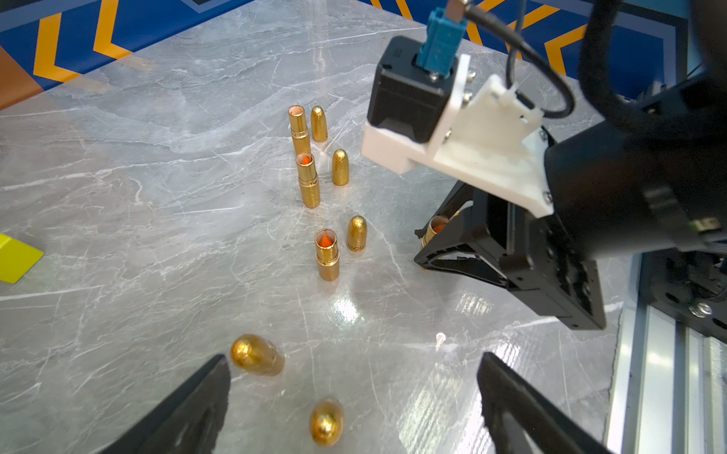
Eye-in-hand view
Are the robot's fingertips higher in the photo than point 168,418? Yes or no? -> Yes.
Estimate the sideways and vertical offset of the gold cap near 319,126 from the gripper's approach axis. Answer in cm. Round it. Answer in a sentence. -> Move the gripper 4 centimeters to the left and 5 centimeters up.
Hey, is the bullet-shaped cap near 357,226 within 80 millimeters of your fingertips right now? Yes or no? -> no
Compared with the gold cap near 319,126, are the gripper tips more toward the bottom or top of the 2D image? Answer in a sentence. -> The gripper tips are closer to the bottom edge than the gold cap near 319,126.
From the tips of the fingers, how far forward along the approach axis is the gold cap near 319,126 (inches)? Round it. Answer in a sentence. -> The remaining forward travel before the fingers are even with the gold cap near 319,126 is 10 inches.
